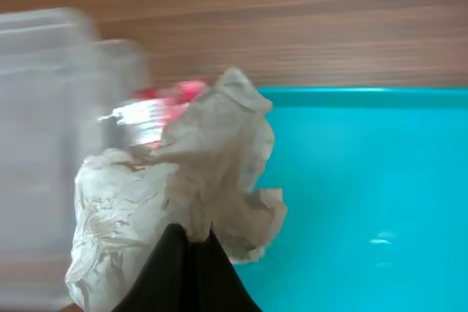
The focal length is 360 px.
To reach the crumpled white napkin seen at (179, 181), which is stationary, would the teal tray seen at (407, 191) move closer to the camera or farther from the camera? closer
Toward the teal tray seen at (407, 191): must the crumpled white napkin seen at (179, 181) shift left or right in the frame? right
